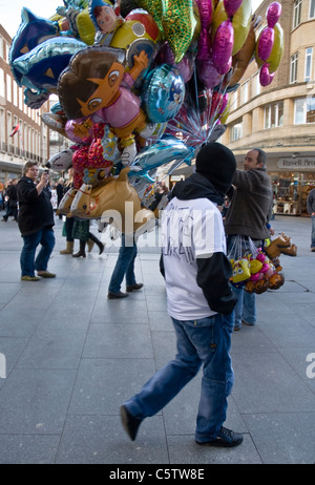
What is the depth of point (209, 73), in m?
3.928
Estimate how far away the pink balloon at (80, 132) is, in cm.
340.0
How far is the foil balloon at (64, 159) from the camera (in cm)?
376.9
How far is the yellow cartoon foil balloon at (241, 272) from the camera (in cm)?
360.5
